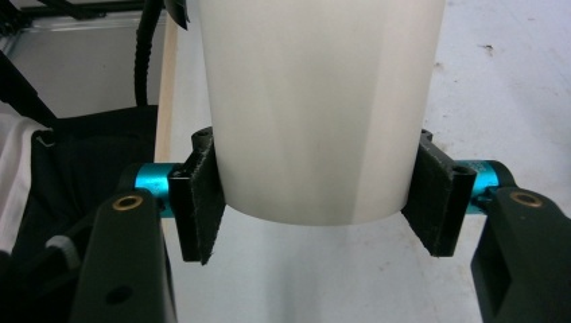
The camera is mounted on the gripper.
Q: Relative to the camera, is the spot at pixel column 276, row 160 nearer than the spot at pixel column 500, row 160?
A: yes
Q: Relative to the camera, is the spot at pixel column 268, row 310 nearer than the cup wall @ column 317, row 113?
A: no
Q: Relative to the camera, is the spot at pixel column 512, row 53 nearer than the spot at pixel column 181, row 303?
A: no
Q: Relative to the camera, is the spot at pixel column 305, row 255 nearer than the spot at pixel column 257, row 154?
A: no
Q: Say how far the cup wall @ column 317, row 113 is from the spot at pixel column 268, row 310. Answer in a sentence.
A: The 3D distance between the cup wall @ column 317, row 113 and the spot at pixel column 268, row 310 comes to 12.5 cm.
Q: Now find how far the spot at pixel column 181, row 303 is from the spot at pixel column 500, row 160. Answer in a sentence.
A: The actual distance between the spot at pixel column 500, row 160 and the spot at pixel column 181, row 303 is close to 21.3 cm.
